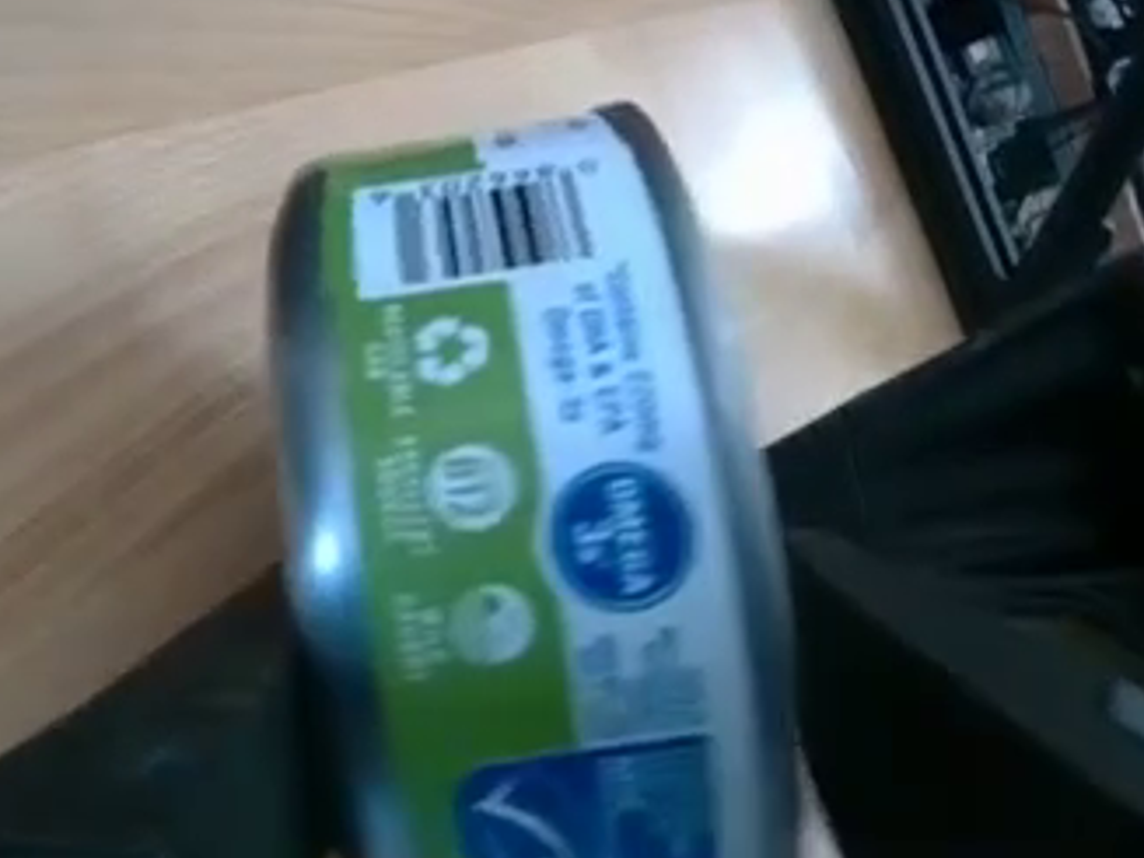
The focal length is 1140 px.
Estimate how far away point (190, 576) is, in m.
0.13
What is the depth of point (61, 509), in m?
0.12
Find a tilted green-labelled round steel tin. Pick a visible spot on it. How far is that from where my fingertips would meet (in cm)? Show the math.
Where the fingertips would meet: pixel (544, 599), depth ~ 10.9 cm
Tilted green-labelled round steel tin: pixel (533, 583), depth ~ 8.3 cm
Forward = object depth - fingertip depth = 8.3 - 10.9 = -2.6 cm
Right of the fingertips ~ -0.3 cm
Down from the fingertips ~ -0.5 cm
Straight-line distance = sqrt(forward**2 + right**2 + down**2) = sqrt((-2.6)**2 + (-0.3)**2 + (-0.5)**2) = 2.7 cm
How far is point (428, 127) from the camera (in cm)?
19.3
